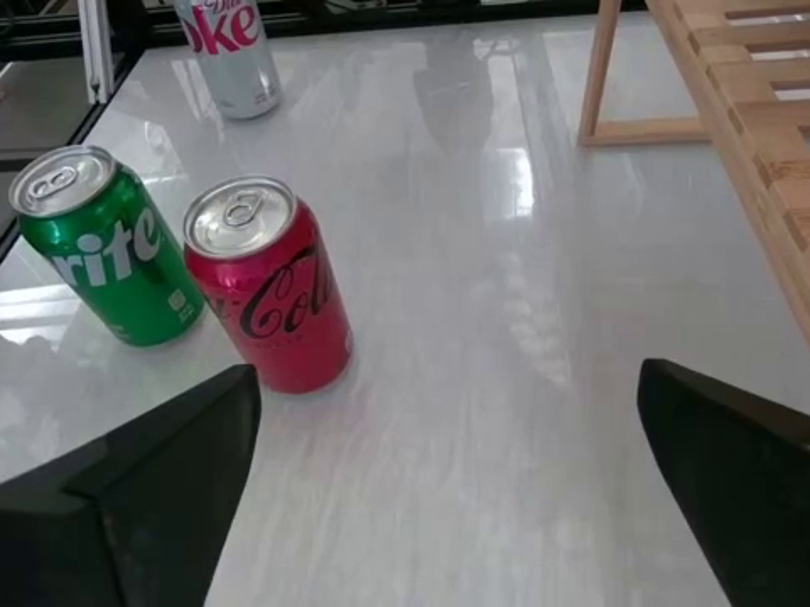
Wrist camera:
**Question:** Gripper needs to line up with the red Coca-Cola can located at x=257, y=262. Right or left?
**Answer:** left

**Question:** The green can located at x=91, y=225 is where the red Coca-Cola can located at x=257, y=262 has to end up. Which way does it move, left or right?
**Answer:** left

